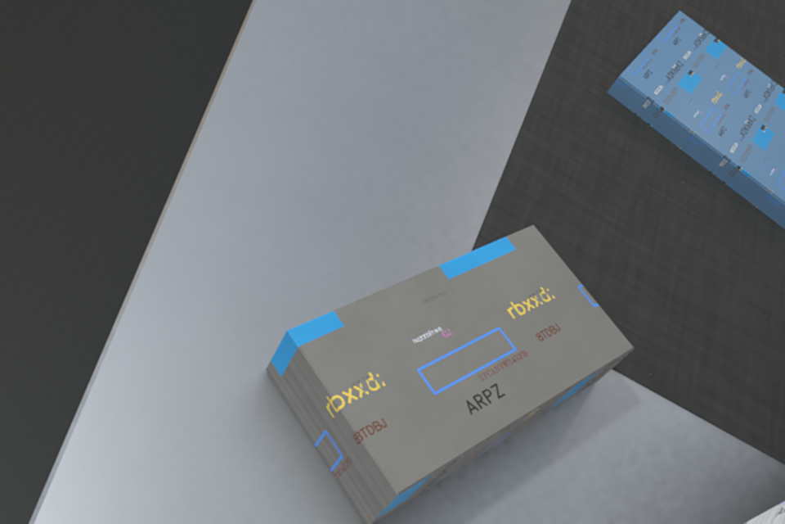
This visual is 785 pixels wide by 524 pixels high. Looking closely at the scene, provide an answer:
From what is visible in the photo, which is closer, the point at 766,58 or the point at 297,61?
the point at 297,61

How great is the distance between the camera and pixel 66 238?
4.443 ft

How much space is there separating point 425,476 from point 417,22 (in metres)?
0.362

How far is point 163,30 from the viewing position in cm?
169.3

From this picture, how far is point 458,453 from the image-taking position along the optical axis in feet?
1.289

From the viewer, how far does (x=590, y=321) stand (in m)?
0.471

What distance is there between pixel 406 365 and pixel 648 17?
482 mm

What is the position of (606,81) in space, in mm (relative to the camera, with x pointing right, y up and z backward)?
(161, 136, -680)

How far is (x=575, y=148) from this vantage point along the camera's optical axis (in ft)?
2.023

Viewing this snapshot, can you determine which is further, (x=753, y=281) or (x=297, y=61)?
(x=753, y=281)

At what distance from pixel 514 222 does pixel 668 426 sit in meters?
0.148

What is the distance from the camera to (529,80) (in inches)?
25.35

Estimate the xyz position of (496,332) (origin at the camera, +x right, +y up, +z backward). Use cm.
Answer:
(5.1, -3.4, -44.2)

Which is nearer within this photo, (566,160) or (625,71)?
(566,160)

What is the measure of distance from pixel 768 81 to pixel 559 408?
0.409 m

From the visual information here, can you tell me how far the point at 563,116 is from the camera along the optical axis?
0.633m

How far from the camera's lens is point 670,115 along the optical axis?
65.6 cm
